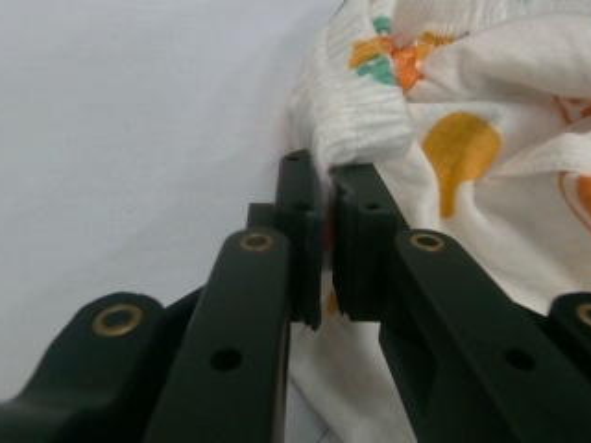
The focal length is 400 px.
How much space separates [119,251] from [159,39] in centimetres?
6.9

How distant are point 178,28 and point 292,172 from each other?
70 mm

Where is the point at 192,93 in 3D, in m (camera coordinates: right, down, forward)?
(-0.031, -0.039, 0.121)

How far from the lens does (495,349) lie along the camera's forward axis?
0.157 ft

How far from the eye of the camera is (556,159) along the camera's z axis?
0.09m

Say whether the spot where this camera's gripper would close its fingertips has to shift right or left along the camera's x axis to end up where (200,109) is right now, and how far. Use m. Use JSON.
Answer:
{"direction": "left", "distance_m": 0.032}

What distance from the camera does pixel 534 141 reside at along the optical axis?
9.7cm

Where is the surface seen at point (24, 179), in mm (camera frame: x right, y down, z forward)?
(-69, -11, 101)

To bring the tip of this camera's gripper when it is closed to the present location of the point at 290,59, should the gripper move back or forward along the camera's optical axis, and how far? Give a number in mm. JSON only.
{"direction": "forward", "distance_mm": 26}

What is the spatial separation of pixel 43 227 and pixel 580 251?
0.12 m

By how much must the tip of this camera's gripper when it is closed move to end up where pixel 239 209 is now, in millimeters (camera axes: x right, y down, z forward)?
(-19, 1, 4)

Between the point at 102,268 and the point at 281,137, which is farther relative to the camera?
the point at 281,137

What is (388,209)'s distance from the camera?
0.08m

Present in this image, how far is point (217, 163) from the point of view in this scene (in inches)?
4.53

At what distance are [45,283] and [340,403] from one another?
2.95 inches

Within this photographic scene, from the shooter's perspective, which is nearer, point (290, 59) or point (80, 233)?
point (80, 233)

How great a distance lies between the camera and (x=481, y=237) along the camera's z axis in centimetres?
9.2

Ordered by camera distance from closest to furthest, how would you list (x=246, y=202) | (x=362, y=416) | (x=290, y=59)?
(x=362, y=416) < (x=246, y=202) < (x=290, y=59)

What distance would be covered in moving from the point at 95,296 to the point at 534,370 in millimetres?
91

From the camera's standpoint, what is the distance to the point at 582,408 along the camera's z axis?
40 millimetres

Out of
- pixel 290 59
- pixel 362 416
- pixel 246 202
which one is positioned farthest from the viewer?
pixel 290 59

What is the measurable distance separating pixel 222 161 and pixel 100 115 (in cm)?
3.6

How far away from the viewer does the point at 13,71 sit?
0.11m

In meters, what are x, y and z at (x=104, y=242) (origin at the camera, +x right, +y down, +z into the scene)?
(-0.048, 0.005, 0.101)

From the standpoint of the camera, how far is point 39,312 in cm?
9.2

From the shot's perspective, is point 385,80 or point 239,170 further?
point 239,170

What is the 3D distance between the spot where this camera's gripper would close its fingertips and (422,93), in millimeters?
43
